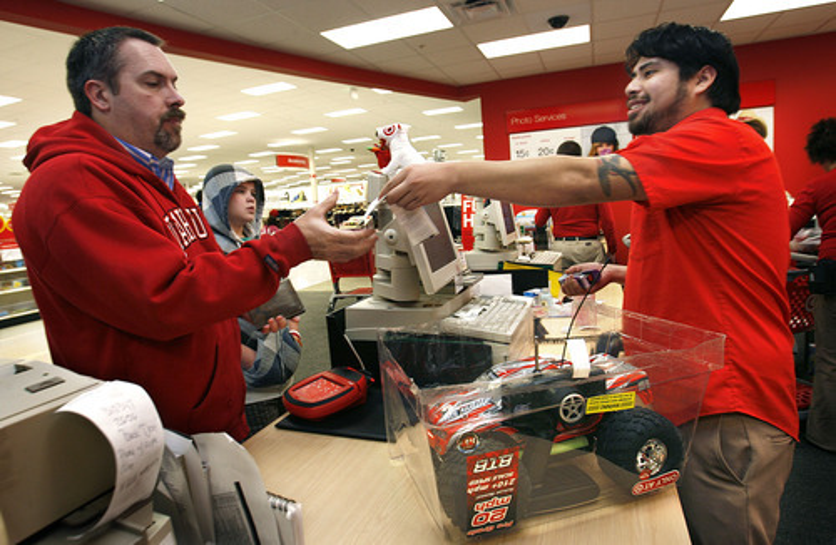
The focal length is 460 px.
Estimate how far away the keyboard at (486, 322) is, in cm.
141.1
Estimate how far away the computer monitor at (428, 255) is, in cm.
150.7
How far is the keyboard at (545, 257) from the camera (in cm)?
340.7
